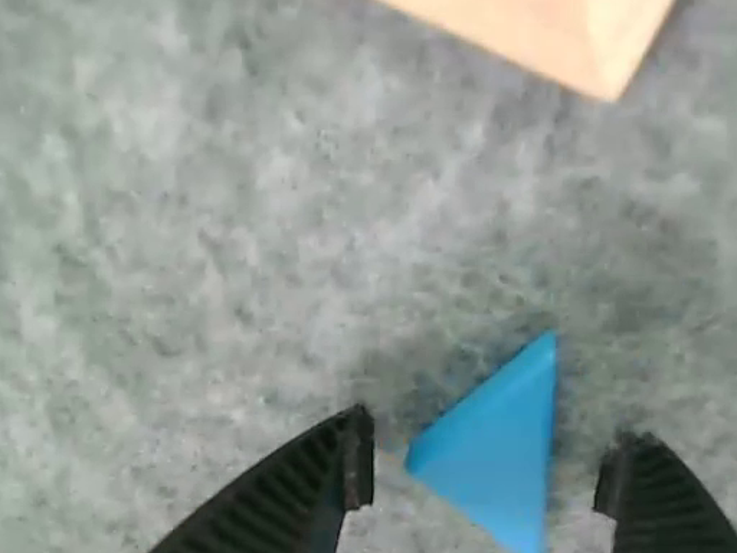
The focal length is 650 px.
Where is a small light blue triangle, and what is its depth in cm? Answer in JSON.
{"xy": [497, 445], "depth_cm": 12.1}
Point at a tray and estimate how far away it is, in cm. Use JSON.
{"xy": [576, 33], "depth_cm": 8.5}
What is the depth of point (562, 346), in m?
0.12
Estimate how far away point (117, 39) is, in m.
0.10
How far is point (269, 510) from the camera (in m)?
0.10
